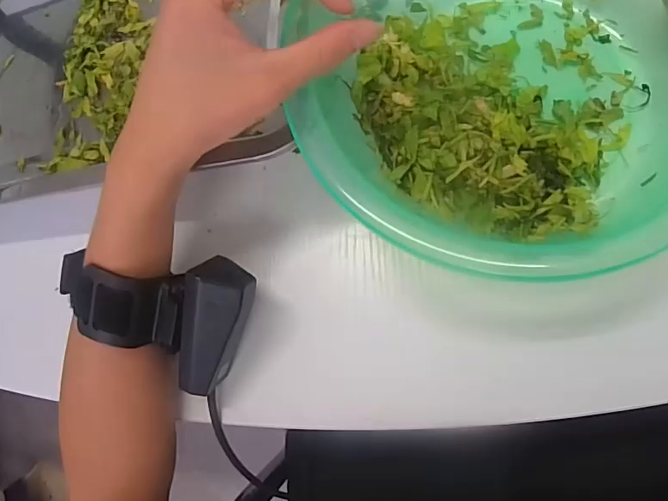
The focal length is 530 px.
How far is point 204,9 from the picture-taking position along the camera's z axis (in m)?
0.192

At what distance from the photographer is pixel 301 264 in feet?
0.930

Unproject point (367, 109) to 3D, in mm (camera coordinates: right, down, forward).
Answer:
(17, -76, 277)

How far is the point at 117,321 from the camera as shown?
0.781 ft

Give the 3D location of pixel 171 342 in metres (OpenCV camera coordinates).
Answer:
(-0.084, 0.048, 0.259)

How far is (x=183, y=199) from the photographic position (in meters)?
0.325

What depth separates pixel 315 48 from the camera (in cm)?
20.8

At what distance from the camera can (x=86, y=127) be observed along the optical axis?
0.365 meters

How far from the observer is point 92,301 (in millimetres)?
235

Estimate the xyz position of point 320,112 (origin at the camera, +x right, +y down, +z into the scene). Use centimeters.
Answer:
(-0.7, -6.1, 23.1)

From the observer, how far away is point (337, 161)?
0.721ft

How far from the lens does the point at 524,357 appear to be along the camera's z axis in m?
0.248
